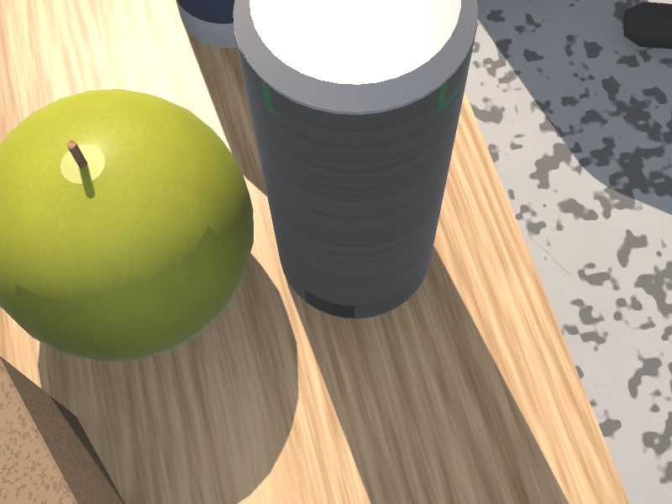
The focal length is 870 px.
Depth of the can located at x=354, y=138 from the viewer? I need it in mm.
186 mm

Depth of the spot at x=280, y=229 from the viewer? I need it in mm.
255 mm

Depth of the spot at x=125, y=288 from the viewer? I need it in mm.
234 mm

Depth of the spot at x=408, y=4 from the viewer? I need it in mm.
183 mm

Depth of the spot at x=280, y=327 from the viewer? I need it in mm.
296 mm

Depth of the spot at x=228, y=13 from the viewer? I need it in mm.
325 mm

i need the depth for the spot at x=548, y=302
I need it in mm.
298 mm

